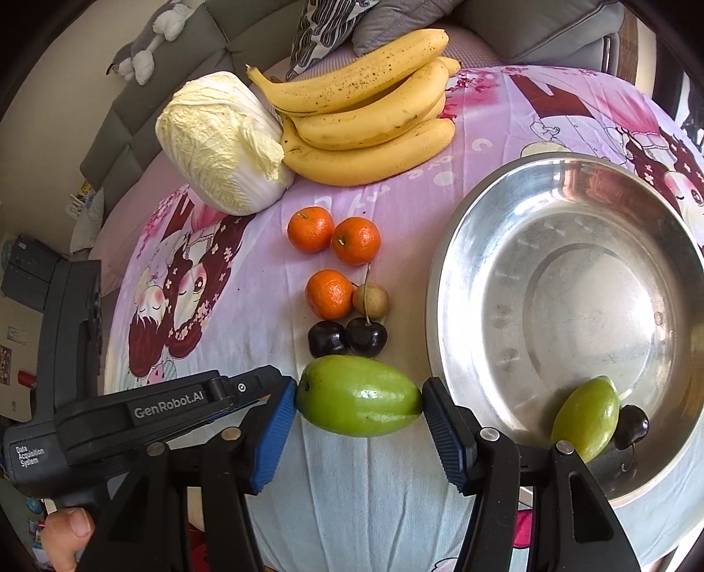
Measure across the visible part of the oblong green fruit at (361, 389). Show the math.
Physical size ≈ 3.4 cm
Edge pixels: (351, 436), (368, 358)
Apparent size = √((368 − 351)² + (436 − 358)²) = 80 px
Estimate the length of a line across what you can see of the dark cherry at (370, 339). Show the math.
Physical size ≈ 2.7 cm
Edge pixels: (346, 331), (385, 344)
Apparent size = √((385 − 346)² + (344 − 331)²) = 41 px
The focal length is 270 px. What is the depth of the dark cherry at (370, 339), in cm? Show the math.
Depth = focal length × physical size / apparent size = 270 × 2.7 / 41 = 17.8 cm
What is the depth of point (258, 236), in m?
0.270
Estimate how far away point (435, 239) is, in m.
0.188
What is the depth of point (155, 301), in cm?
33.1
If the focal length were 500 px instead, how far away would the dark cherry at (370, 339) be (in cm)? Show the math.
Depth = focal length × physical size / apparent size = 500 × 2.7 / 41 = 32.9 cm
